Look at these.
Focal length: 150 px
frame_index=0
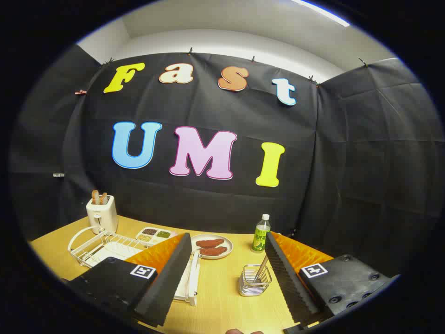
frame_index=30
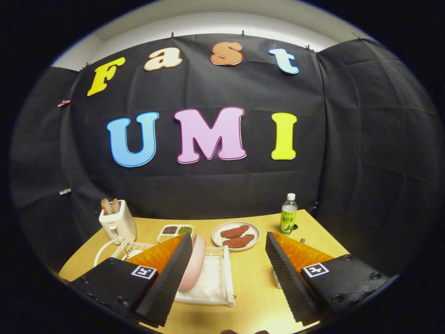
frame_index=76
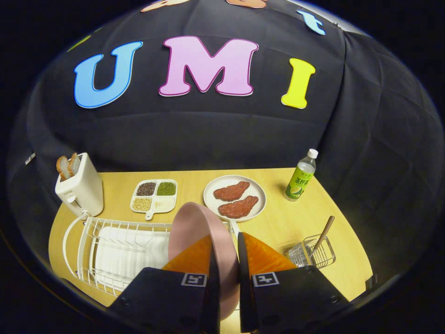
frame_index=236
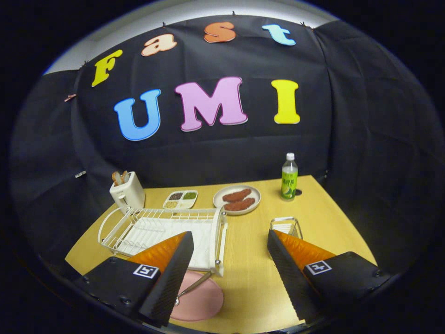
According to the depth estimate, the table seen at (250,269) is 303 mm from the camera.
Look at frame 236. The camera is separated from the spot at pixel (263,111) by 733 mm.
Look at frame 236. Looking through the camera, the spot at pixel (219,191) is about 679 mm away.
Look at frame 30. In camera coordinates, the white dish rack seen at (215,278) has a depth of 334 mm.
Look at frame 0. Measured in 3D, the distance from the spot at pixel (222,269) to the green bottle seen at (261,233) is 229 mm.
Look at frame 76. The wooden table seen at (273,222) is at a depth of 403 mm.
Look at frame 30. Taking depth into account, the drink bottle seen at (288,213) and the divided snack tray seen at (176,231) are 484 mm apart.
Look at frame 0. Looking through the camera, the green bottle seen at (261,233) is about 540 mm away.
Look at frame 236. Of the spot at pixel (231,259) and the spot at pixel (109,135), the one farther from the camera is the spot at pixel (109,135).
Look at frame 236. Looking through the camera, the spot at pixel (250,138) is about 788 mm away.
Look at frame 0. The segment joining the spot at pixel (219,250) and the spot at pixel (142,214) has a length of 518 mm.
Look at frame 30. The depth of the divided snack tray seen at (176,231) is 600 mm.
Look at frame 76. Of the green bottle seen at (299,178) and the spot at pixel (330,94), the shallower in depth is the green bottle seen at (299,178).
